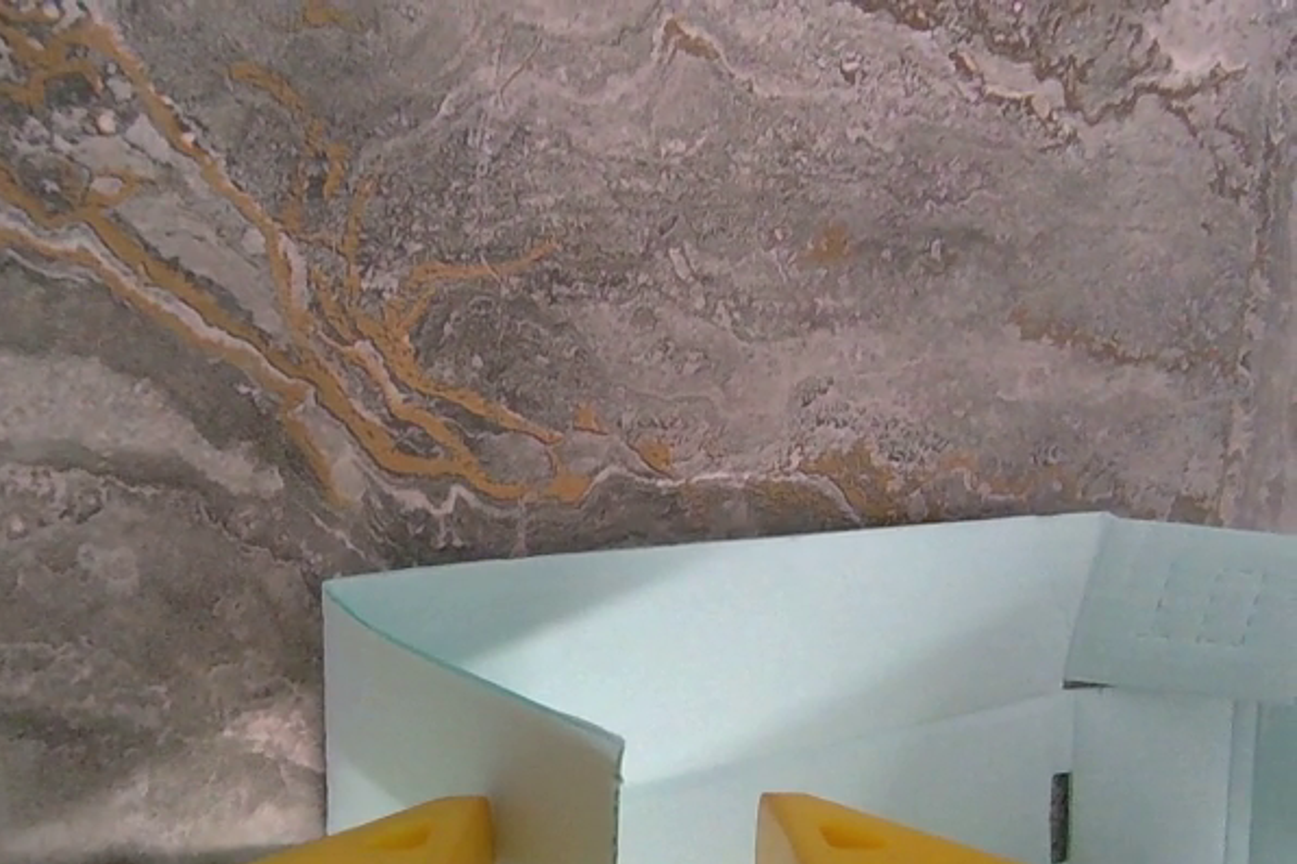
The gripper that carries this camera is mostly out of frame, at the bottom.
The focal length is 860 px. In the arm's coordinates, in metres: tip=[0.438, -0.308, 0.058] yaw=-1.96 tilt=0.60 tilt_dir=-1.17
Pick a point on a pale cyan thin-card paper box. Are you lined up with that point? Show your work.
Pale cyan thin-card paper box: at (912, 675)
Going straight down, the gripper lands at: (517, 755)
Gap right in the picture ≈ 0.077 m
Gap up in the picture ≈ 0.005 m
Picture right, in the arm's axes = (cos(yaw), sin(yaw)) = (cos(-1.96), sin(-1.96)) = (-0.379, -0.925)
Picture up, in the arm's axes = (-sin(yaw), cos(yaw)) = (0.925, -0.379)
Move = gap right × picture right + gap up × picture up = 0.077 × (-0.379, -0.925) + 0.005 × (0.925, -0.379) = (-0.025, -0.073) m
Goal = tip + move = (0.438, -0.308) + (-0.025, -0.073) = (0.413, -0.381) m
Distance to move = √((-0.025)² + (-0.073)²) = 0.077 m
Lined up (within 0.02 m)? 0.077 ≥ 0.02, so no
